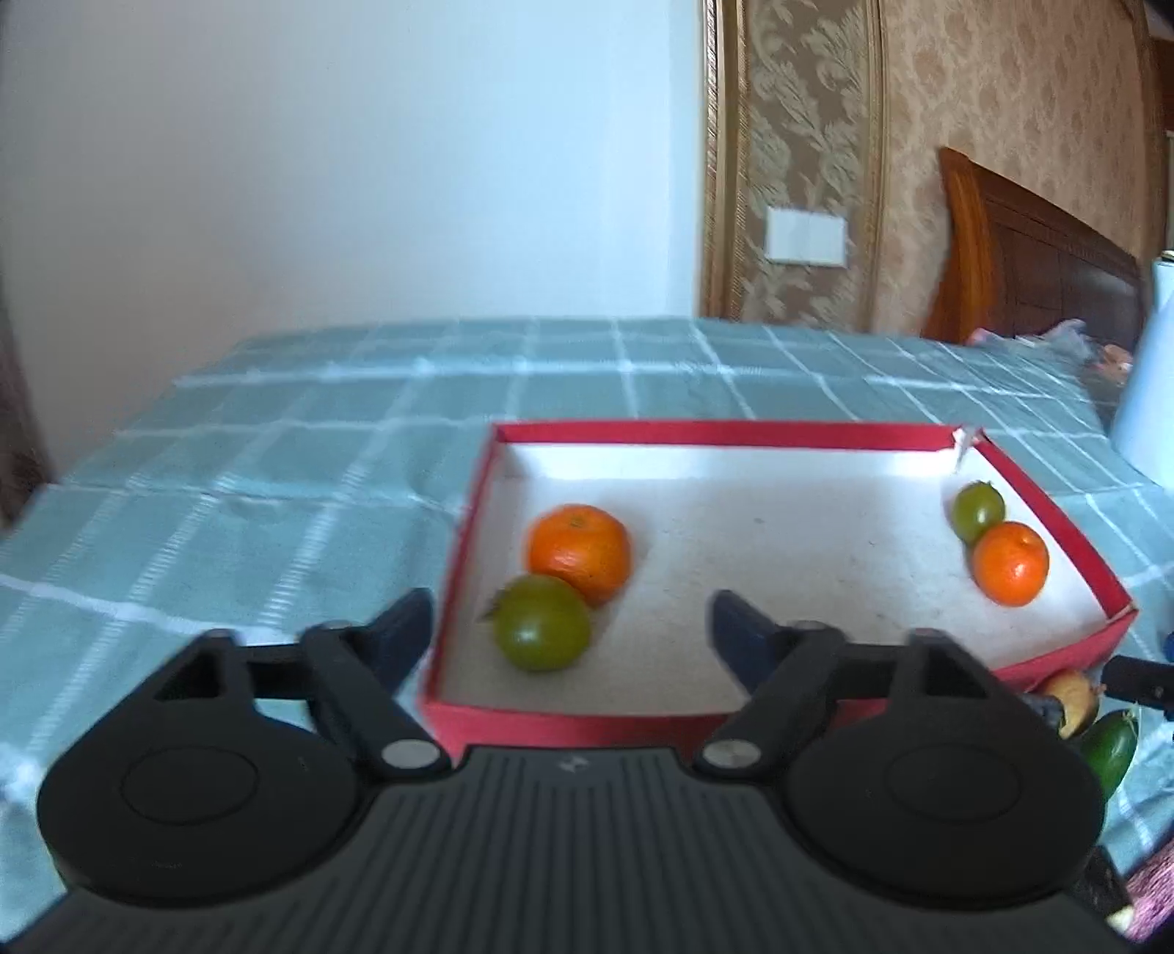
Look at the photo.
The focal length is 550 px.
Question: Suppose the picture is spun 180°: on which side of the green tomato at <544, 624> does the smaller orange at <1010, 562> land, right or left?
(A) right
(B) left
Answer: B

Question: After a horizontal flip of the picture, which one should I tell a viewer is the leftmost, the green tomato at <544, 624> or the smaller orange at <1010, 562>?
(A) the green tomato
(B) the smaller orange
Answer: B

